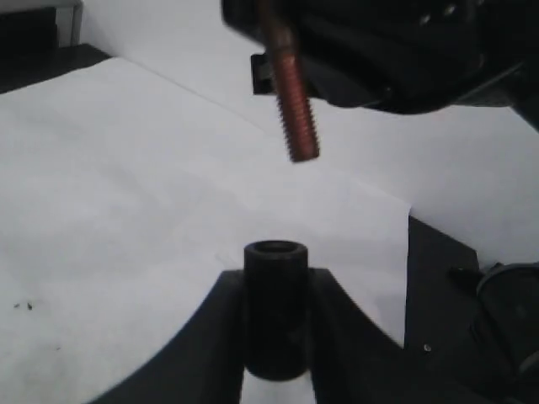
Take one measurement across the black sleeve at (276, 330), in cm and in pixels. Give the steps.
Actual size ≈ 3.7 cm
Edges: (276, 240), (276, 380)
Apparent size = 380 - 240 = 140 px
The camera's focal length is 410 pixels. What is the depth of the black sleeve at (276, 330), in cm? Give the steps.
Depth = focal length × actual size / apparent size = 410 × 3.7 / 140 = 10.8 cm
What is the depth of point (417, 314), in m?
0.460
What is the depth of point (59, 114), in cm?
54.0
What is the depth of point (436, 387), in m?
0.063
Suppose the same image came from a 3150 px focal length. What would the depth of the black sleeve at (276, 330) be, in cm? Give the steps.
Depth = focal length × actual size / apparent size = 3150 × 3.7 / 140 = 83.2 cm
